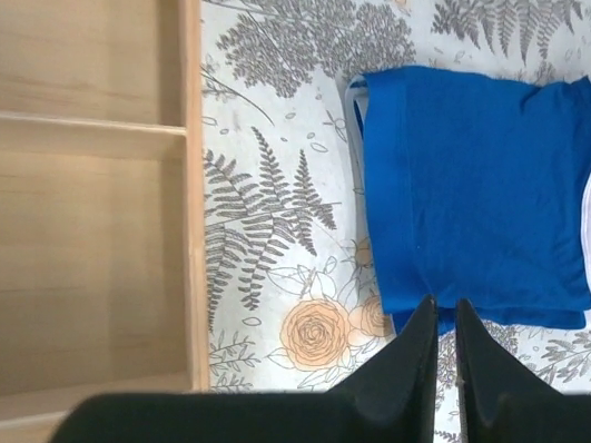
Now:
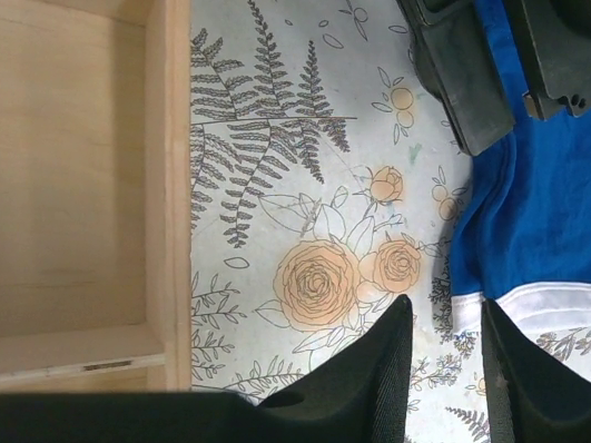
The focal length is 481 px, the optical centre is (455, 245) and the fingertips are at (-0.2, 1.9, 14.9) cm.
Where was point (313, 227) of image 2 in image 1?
[310, 290]
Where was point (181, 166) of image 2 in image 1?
[199, 262]
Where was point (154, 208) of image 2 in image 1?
[186, 289]
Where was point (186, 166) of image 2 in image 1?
[203, 261]
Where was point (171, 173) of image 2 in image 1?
[193, 267]
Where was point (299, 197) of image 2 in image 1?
[298, 268]
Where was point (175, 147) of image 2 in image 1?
[195, 251]
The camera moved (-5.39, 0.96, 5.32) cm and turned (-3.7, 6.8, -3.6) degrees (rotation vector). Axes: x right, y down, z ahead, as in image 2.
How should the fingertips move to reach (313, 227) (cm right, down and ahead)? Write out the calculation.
Match in image 1: (310, 290)
Lens distortion: small
Without the rotation = (310, 290) rotated by (3.7, -6.8, 3.6) degrees = (244, 249)
Disparity in x = 244 - 313 = -69 px
Pixels from centre = 244 - 455 = -211 px
Depth = (focal length · move right - pixels from centre · move ahead) / disparity = (481 · (-5.39) - (-211) · 5.32) / (-69) = (-2592.59 - (-1122.52)) / (-69) = -1470.07 / (-69) = 21.3 cm
Right of the camera = (x - centre x) · depth / focal length = (313 - 455) · 21.3 / 481 = -6.3 cm
Down from the camera = (y - centre y) · depth / focal length = (227 - 245) · 21.3 / 481 = -0.8 cm
From the fingertips = (right, down, depth) - fingertips = (-6.3, -0.8, 21.3) - (-0.2, 1.9, 14.9) = (-6.1, -2.7, 6.4) cm
Between the fingers? no
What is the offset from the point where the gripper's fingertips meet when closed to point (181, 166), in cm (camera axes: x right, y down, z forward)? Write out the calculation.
Match in image 1: (199, 262)
Lens distortion: small
Without the rotation = (199, 262) rotated by (3.7, -6.8, 3.6) degrees = (121, 212)
Disparity in x = 121 - 181 = -60 px
Pixels from centre = 121 - 455 = -334 px
Depth = (focal length · move right - pixels from centre · move ahead) / disparity = (481 · (-5.39) - (-334) · 5.32) / (-60) = (-2592.59 - (-1776.88)) / (-60) = -815.71 / (-60) = 13.6 cm
Right of the camera = (x - centre x) · depth / focal length = (181 - 455) · 13.6 / 481 = -7.7 cm
Down from the camera = (y - centre y) · depth / focal length = (166 - 245) · 13.6 / 481 = -2.2 cm
From the fingertips = (right, down, depth) - fingertips = (-7.7, -2.2, 13.6) - (-0.2, 1.9, 14.9) = (-7.5, -4.1, -1.3) cm
Between the fingers? no
